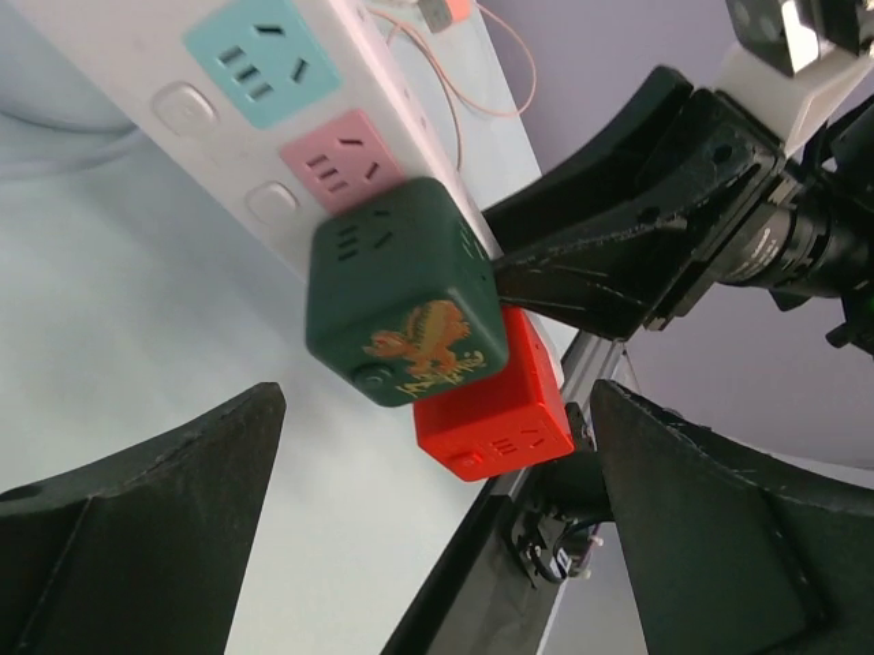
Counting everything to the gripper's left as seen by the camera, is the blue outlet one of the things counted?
yes
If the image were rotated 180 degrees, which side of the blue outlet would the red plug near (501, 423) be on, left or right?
left
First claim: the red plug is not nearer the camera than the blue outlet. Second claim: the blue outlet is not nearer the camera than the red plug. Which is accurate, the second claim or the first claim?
the first claim
